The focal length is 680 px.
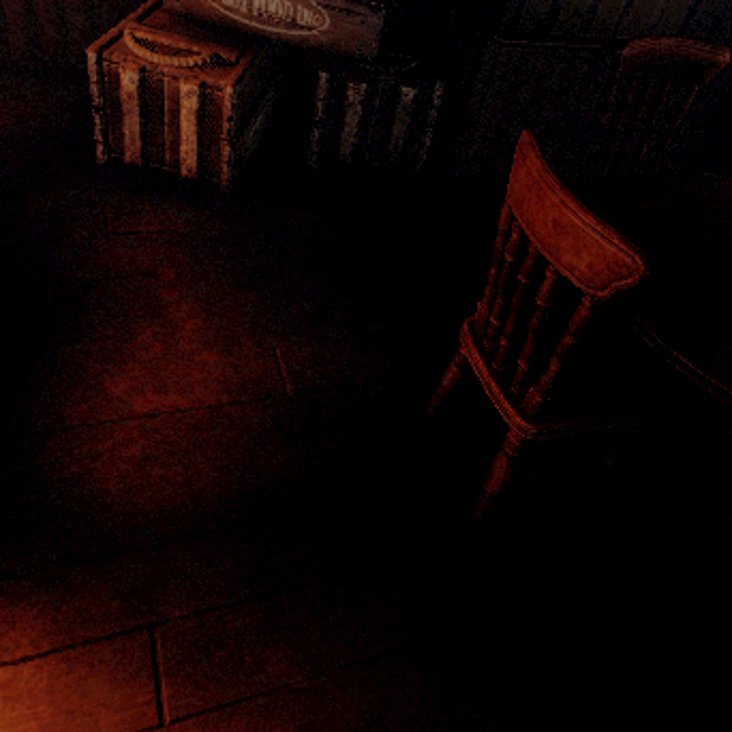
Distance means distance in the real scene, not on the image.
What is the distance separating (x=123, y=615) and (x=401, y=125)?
8.59ft

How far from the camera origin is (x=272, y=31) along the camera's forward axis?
3198 mm

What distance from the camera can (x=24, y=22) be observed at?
3.73 m

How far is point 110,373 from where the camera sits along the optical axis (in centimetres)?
256

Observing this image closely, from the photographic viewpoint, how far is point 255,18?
3.17 meters

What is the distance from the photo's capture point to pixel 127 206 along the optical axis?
3184 millimetres

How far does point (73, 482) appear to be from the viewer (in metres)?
2.25

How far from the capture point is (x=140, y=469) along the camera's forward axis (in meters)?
2.31

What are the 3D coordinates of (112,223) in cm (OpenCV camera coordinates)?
(-114, -66, 309)

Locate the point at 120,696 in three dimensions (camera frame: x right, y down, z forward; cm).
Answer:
(-62, 83, 189)

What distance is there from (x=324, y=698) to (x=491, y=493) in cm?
77

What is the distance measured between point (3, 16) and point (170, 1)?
1159mm

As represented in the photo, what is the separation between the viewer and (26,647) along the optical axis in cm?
193

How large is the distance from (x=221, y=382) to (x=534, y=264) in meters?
1.33

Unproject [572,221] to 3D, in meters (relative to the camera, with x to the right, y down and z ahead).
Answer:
(0.50, -0.35, 1.59)

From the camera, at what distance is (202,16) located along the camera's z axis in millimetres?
3215
